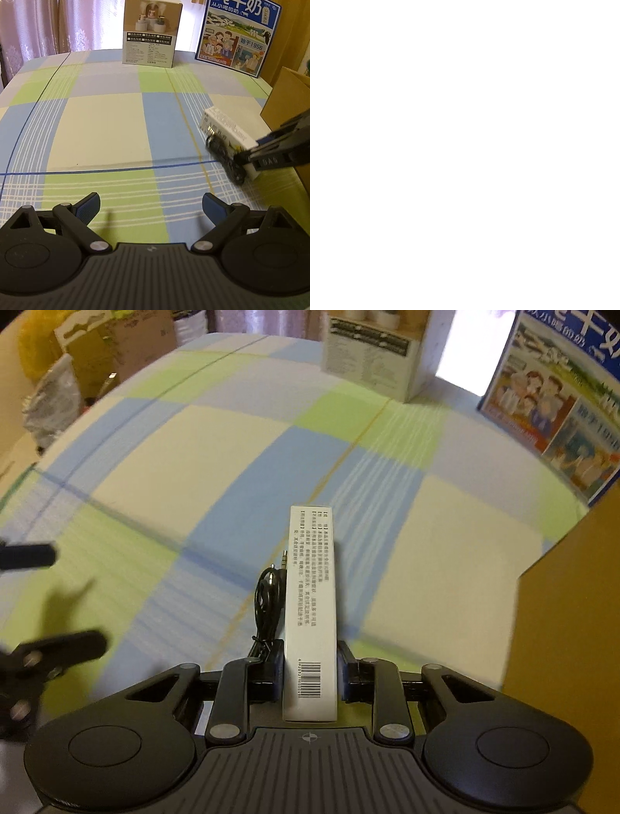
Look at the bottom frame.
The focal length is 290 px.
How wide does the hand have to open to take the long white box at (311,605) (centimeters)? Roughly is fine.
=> roughly 2 centimeters
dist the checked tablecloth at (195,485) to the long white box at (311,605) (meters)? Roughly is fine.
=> I'd say 0.16 meters.
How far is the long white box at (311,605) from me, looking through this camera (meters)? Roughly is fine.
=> It's about 0.13 meters away.
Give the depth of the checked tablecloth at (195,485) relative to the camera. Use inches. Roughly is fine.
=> It's about 9 inches away.
